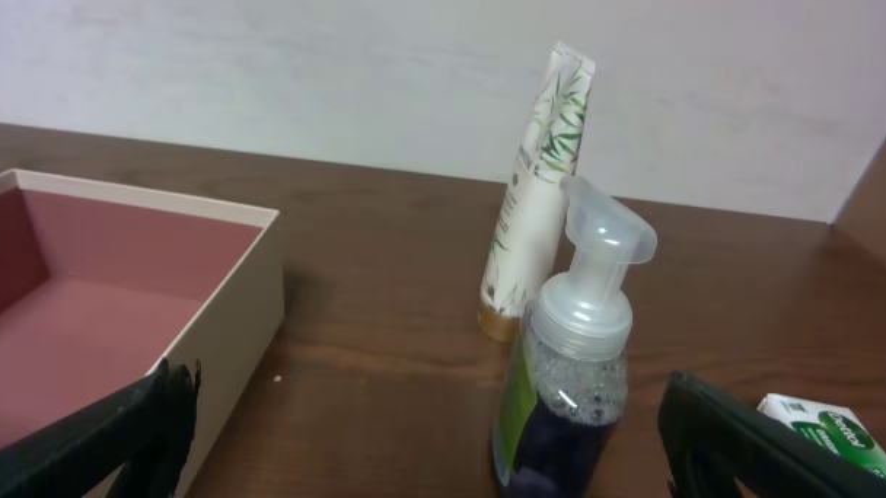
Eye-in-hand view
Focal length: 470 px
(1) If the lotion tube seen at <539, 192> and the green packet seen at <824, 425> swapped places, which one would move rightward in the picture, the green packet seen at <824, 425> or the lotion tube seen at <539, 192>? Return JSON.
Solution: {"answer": "the lotion tube"}
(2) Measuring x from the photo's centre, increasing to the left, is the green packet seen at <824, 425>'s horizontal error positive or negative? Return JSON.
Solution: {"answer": "negative"}
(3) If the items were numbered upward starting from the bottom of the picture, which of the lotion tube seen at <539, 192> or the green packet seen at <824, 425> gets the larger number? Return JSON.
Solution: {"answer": "the lotion tube"}
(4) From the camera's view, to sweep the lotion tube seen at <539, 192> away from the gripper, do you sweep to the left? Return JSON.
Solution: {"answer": "no"}
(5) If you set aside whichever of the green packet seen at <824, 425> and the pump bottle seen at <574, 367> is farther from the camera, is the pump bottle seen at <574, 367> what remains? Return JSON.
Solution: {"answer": "yes"}
